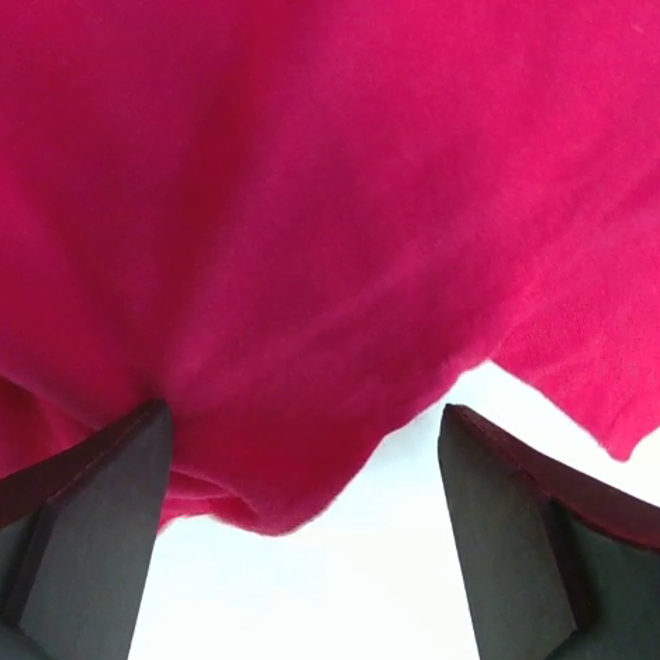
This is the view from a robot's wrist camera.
**Question:** Say whether the red cloth located at (232, 207) is less than 9 cm from the pincer tips.
**Answer:** Yes.

